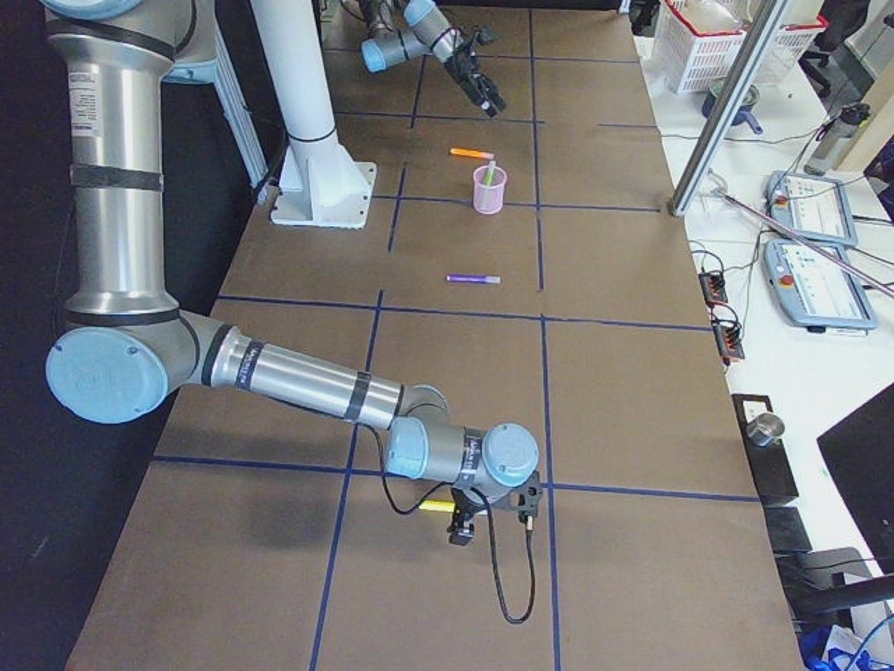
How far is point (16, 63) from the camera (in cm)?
71.7
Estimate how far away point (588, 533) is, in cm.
95.6
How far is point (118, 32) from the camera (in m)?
0.513
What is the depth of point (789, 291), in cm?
137.4
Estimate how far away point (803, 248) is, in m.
1.464
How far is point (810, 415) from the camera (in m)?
1.204
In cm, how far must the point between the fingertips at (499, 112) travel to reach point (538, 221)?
30.7
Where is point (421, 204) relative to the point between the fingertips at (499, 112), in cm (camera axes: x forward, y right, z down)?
17.2, -20.3, 18.9
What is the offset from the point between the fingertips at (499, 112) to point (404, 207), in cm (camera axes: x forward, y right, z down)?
16.7, -25.0, 19.8
